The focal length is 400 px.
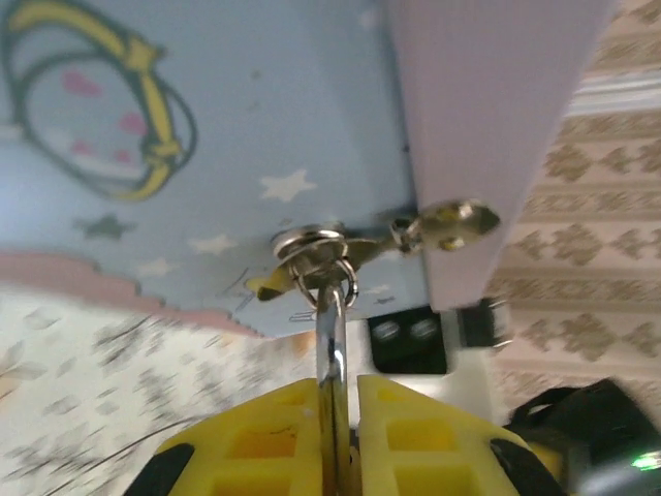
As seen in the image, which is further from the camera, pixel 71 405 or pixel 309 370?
pixel 309 370

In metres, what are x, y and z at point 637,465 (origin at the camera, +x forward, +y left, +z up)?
(0.185, -0.141, -0.101)

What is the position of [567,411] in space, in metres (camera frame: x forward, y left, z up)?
(0.211, -0.124, -0.086)

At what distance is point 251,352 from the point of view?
0.20 metres

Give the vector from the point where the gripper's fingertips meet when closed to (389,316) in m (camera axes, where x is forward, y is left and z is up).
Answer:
(0.091, -0.024, 0.003)

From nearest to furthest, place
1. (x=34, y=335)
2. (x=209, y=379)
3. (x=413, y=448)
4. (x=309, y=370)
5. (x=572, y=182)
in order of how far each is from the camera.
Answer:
(x=413, y=448) → (x=34, y=335) → (x=209, y=379) → (x=309, y=370) → (x=572, y=182)

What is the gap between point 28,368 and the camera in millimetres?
92

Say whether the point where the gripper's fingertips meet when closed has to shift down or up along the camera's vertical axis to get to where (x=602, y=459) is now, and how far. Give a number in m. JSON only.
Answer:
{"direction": "down", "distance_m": 0.066}

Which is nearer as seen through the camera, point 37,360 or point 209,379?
point 37,360

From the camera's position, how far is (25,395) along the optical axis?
0.301ft

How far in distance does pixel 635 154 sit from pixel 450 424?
2.479 feet

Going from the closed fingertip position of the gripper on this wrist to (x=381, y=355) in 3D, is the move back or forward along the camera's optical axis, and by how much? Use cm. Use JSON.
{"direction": "forward", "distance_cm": 9.0}

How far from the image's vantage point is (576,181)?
2.131ft

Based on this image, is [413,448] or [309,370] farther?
[309,370]

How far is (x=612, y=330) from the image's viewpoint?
57.3 centimetres

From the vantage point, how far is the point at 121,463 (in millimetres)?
119

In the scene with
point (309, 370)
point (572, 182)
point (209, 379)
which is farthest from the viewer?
point (572, 182)

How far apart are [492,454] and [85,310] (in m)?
0.10

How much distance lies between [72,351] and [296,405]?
0.07m

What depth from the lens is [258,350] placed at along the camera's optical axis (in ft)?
0.68

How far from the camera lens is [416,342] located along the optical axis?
0.589 feet

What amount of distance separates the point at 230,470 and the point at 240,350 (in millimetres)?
134

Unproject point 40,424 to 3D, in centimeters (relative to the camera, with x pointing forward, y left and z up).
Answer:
(9.5, 7.0, -4.2)

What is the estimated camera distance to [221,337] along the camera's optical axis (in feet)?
0.57

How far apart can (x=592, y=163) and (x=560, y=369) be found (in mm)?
336

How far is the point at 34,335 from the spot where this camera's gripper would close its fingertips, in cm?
7.4
